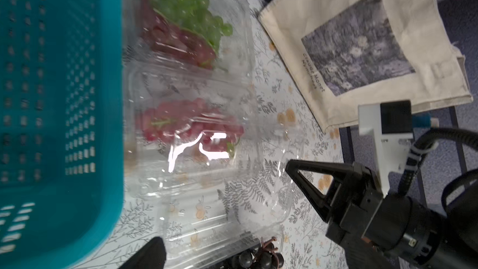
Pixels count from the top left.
* **left/right shift for the container located at (54,157):** 19.3 centimetres to the left
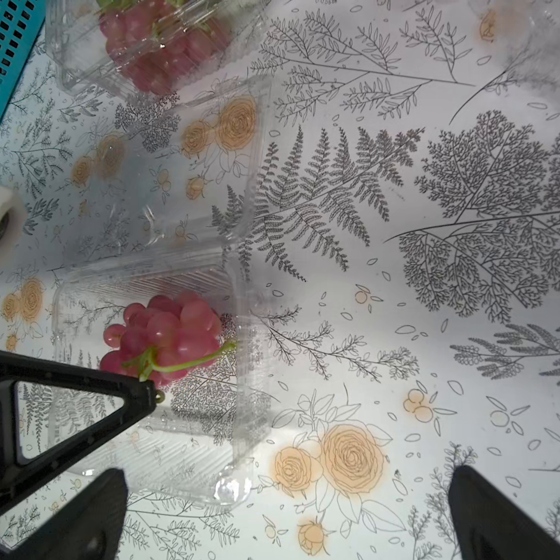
* **left/right shift for the container located at (162,228):** 10.6 centimetres to the left
